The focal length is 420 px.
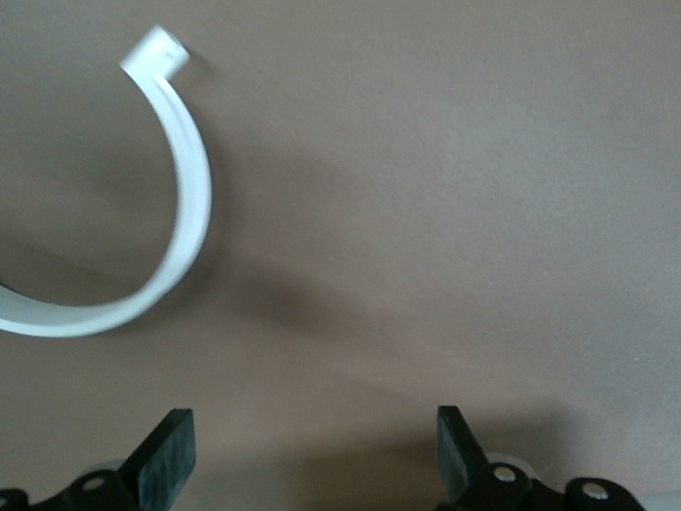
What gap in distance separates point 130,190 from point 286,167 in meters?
0.08

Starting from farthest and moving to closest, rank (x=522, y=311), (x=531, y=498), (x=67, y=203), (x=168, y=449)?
(x=522, y=311), (x=67, y=203), (x=168, y=449), (x=531, y=498)

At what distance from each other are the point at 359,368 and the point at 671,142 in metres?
0.21

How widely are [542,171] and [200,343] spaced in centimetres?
21.7

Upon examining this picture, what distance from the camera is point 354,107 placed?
0.22 metres

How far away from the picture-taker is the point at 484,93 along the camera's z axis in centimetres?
21.7

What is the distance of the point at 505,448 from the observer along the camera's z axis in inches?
10.64

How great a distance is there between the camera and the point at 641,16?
0.690ft

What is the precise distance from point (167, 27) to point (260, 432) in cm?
23.3

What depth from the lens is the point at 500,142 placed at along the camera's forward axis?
22.3 centimetres

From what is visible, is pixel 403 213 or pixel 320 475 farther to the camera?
pixel 320 475

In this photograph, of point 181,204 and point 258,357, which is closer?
point 181,204

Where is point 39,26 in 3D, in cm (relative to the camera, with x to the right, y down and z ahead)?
(-14.6, -11.1, 20.5)

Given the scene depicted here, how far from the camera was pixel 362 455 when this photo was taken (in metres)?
0.27

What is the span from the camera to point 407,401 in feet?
0.85

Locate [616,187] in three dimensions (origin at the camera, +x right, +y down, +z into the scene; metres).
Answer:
(0.153, -0.038, 0.231)

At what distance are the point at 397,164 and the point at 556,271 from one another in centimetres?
11.3

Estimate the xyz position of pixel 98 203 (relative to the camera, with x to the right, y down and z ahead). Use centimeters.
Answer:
(-13.0, -2.8, 22.5)

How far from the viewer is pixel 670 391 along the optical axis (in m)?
0.26

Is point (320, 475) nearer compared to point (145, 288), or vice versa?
point (145, 288)

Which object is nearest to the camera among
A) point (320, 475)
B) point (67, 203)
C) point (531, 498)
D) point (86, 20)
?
point (531, 498)

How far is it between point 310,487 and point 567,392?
176mm

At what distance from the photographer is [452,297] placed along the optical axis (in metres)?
0.24
